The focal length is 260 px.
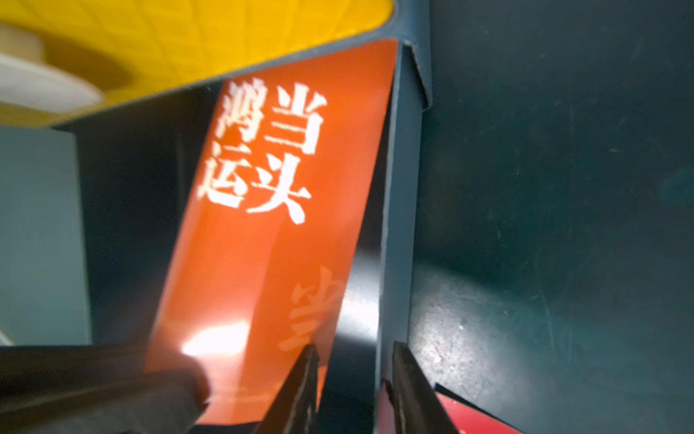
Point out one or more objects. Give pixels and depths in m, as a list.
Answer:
- orange postcard (261, 233): 0.088 m

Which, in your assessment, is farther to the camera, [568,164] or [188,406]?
[568,164]

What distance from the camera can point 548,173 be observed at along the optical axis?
0.390 feet

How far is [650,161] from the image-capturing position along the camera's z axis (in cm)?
10.6

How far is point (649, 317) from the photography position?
110 millimetres

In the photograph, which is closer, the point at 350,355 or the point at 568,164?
the point at 568,164

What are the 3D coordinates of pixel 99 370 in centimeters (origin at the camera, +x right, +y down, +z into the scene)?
(-8.5, 4.9, 8.9)

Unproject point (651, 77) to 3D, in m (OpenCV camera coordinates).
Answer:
(0.124, -0.053, 0.104)

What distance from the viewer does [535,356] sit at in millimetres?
126

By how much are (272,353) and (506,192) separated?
12.2cm

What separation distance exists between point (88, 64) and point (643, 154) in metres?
0.20

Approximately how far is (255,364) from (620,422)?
0.526 feet

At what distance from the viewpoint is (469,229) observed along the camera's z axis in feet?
0.43

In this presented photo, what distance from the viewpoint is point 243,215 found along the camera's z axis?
0.289ft

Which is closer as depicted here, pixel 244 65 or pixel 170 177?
pixel 244 65

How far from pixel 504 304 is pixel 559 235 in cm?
3.9

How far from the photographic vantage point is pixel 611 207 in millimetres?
112

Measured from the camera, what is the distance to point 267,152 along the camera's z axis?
0.283 ft
